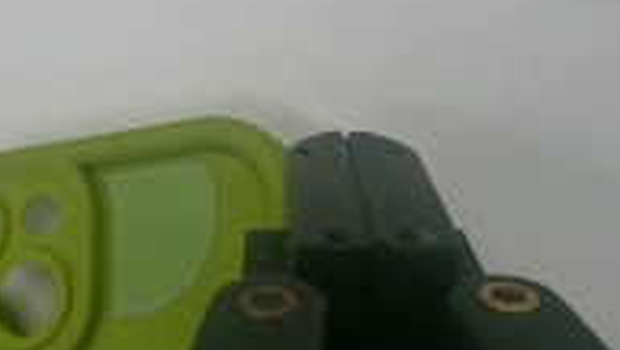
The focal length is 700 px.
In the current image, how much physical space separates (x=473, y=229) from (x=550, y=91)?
0.080ft

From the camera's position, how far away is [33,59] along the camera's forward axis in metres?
0.139

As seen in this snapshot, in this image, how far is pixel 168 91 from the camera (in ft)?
0.422

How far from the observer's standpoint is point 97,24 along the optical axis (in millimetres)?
137

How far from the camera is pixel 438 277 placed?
0.078m

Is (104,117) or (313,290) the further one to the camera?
(104,117)

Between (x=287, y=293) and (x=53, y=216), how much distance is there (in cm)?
6.3

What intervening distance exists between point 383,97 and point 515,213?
29mm

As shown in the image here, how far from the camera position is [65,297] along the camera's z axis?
0.113 m

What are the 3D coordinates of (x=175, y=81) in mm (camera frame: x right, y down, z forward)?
(-25, -17, 129)

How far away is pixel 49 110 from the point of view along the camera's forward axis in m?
0.135

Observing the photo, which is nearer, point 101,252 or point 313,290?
point 313,290

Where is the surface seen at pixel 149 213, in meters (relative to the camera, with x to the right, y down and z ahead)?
(-0.027, 0.007, 0.117)

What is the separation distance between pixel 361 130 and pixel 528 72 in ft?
0.091

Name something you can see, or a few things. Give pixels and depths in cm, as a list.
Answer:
- case (14, 290): 11.9 cm

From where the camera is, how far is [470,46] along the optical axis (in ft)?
0.377

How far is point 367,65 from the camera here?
0.119 m

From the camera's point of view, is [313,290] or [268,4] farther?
[268,4]
